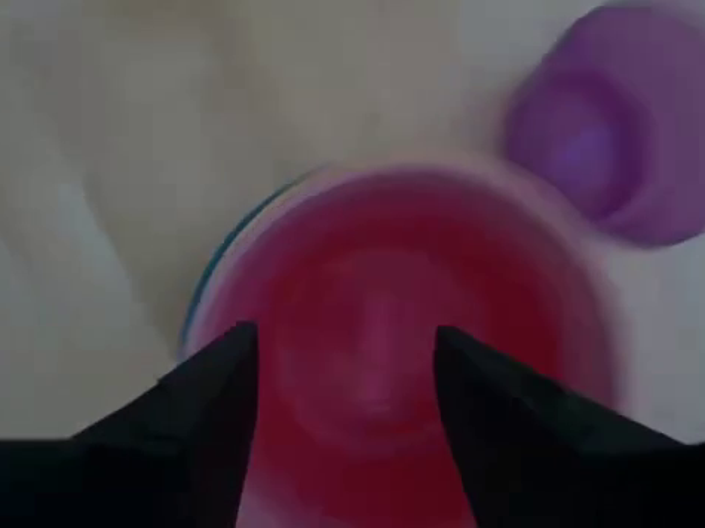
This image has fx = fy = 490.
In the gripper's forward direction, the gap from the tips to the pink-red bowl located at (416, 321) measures 3.6 inches.
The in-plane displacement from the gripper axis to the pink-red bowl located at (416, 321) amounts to 1.6 inches right and 1.6 inches down.
